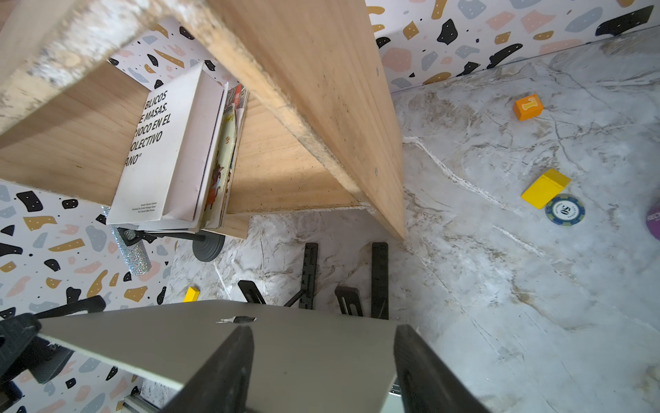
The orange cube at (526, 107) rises 2.0 cm from the table.
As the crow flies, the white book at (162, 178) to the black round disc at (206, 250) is 37.7 cm.
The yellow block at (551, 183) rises 2.9 cm from the table.
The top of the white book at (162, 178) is 28.9 cm above the table.
